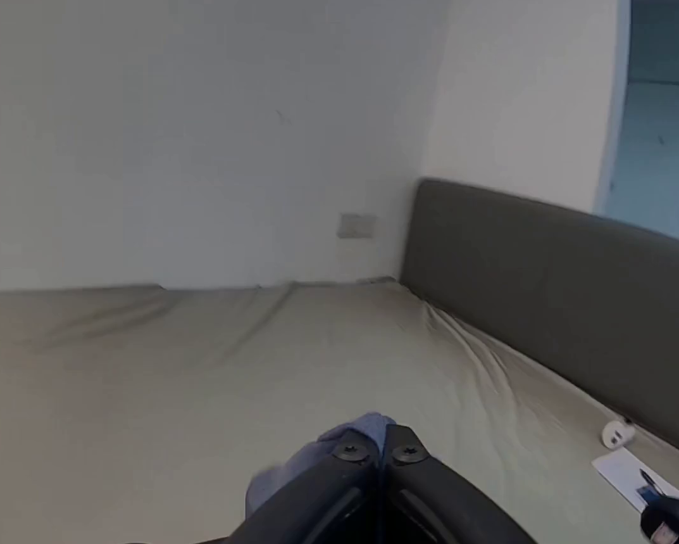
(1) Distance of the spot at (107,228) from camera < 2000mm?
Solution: Yes
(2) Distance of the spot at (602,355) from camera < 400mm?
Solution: No
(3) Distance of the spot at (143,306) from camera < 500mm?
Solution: No
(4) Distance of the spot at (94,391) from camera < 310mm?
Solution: No
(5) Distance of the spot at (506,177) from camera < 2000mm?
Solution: Yes
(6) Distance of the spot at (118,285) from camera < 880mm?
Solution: No
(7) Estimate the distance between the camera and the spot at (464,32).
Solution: 1241mm
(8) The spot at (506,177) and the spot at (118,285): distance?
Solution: 1436mm
